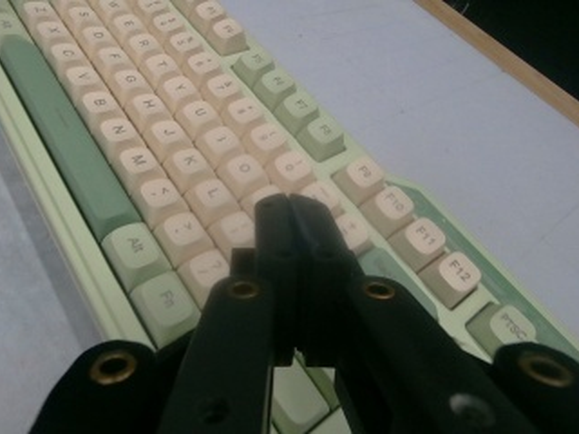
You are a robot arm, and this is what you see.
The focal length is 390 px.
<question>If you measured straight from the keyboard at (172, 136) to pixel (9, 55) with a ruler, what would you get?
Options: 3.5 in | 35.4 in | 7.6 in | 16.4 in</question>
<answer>3.5 in</answer>
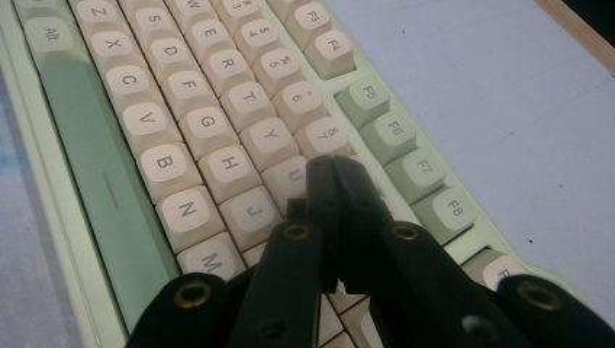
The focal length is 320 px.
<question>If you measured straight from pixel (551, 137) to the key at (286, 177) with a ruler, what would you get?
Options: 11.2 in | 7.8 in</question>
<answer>7.8 in</answer>
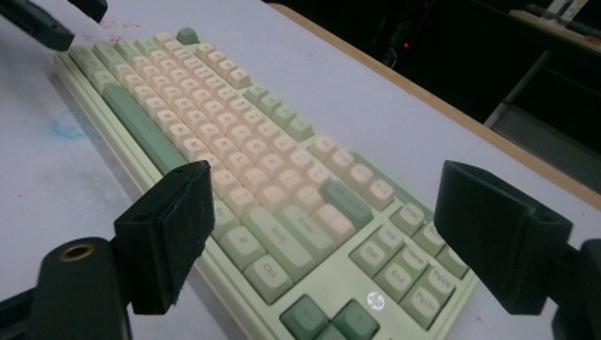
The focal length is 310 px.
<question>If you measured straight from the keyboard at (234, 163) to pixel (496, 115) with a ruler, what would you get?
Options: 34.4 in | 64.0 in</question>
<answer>64.0 in</answer>
